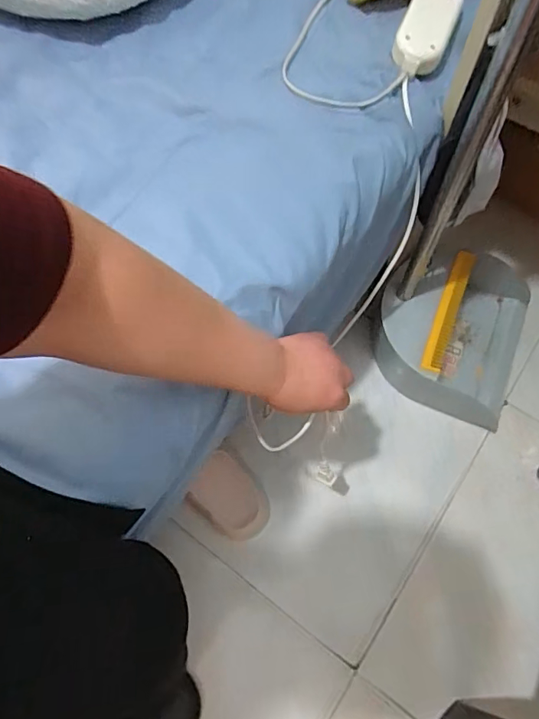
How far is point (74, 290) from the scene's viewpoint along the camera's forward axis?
0.866ft

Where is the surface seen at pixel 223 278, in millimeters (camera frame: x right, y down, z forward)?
(-43, -76, 441)

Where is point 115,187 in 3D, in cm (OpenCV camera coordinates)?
(-16.9, -18.9, 51.4)

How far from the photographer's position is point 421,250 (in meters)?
0.678

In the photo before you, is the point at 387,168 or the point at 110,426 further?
the point at 387,168

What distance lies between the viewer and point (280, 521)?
2.541 feet

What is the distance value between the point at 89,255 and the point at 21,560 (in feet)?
1.008

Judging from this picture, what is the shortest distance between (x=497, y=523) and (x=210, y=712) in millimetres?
522

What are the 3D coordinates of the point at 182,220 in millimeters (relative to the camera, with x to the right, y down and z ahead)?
(-88, -140, 474)

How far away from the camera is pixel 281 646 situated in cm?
71.6

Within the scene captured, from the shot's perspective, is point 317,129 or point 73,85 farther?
point 73,85

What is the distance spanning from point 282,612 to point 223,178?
2.072ft

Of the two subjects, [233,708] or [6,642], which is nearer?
[6,642]

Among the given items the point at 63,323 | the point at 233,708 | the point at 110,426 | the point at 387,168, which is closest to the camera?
the point at 63,323

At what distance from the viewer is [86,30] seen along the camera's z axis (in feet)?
2.011

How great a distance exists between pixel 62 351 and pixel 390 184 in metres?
0.396

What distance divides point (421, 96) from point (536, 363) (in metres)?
0.644

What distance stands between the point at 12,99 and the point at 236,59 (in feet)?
0.897

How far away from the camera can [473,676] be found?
2.259ft

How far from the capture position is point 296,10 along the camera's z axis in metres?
0.608

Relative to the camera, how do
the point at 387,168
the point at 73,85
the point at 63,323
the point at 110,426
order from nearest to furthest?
the point at 63,323, the point at 110,426, the point at 387,168, the point at 73,85

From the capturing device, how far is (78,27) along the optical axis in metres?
0.609

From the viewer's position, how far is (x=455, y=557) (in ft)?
2.475
